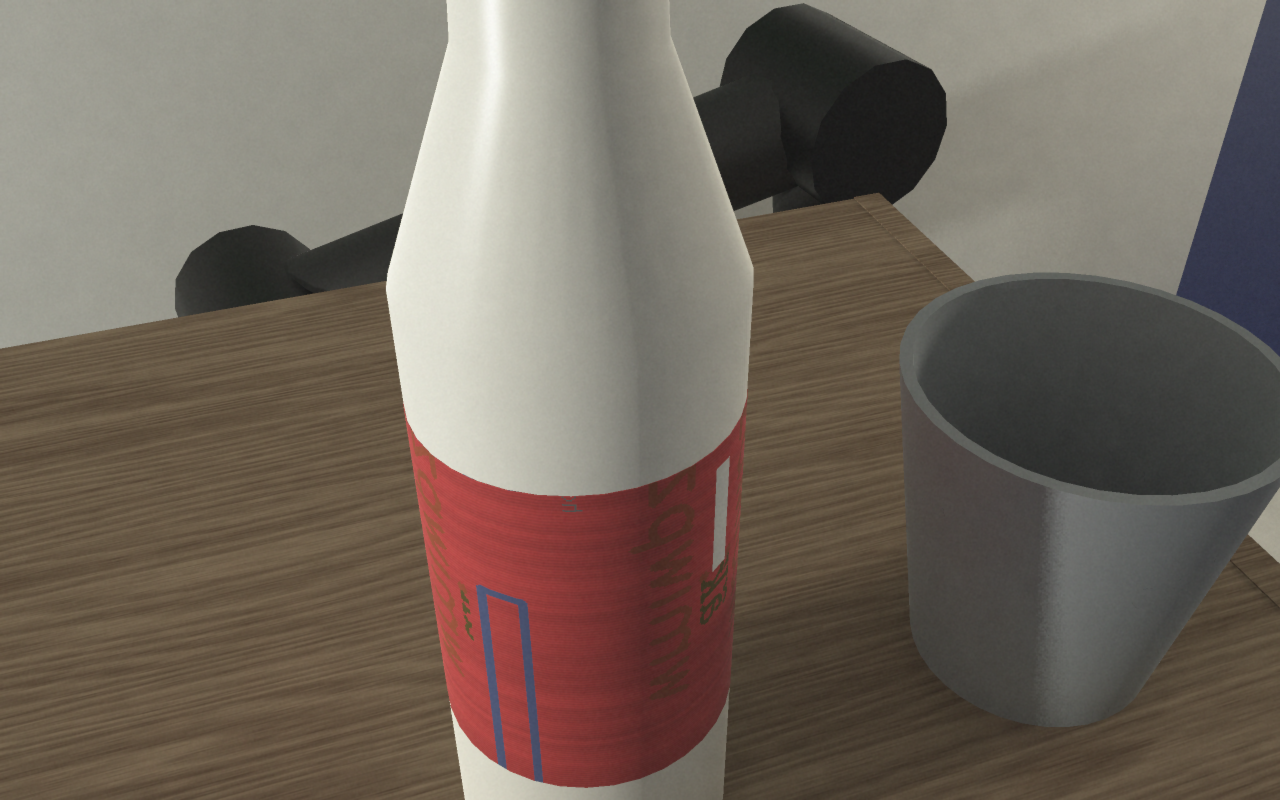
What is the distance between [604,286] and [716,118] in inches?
16.32

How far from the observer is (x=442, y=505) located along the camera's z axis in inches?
7.99

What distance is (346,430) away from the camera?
0.388m

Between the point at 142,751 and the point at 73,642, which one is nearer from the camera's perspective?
the point at 142,751

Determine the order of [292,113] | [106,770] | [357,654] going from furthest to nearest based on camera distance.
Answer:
[292,113], [357,654], [106,770]

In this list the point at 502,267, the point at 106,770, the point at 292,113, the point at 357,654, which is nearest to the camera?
the point at 502,267

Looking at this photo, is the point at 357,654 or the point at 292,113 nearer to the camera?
the point at 357,654

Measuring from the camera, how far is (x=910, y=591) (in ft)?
1.012

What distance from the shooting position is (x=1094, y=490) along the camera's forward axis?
0.237 meters

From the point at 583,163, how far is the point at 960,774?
18.7cm

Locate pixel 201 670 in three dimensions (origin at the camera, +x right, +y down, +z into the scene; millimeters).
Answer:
(-112, 69, 309)

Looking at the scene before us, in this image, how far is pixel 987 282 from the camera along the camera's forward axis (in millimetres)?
298

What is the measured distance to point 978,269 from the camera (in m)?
0.992

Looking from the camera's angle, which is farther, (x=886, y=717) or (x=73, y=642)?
(x=73, y=642)

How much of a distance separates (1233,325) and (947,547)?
86 mm

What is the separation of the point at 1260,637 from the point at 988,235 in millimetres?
696

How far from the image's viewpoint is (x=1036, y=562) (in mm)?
253

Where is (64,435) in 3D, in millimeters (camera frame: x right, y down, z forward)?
(-183, 11, 386)

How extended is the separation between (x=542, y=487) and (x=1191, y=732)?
0.633 ft

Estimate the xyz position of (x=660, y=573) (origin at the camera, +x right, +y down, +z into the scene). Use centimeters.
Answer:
(0.3, 2.9, 20.4)

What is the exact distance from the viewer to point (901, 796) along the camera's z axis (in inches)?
10.96

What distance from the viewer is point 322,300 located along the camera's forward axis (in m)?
0.450
